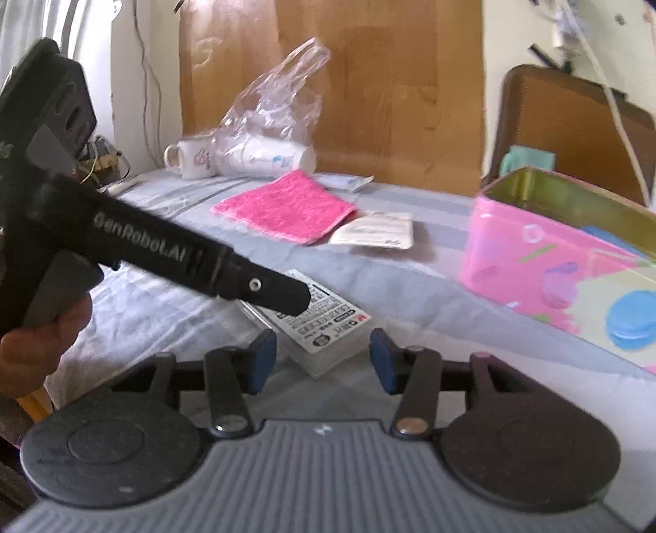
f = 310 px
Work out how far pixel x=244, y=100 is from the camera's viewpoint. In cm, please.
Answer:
57.8
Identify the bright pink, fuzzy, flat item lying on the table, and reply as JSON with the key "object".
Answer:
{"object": "cloth"}
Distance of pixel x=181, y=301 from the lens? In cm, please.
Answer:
24.0
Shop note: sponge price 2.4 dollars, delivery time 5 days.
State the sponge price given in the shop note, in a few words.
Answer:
2.4 dollars
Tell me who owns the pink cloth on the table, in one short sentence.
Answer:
I can't tell who owns it from the photo.
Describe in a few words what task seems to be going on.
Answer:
Operating a gripper over a tabletop
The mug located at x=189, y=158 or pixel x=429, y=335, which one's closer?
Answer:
pixel x=429, y=335
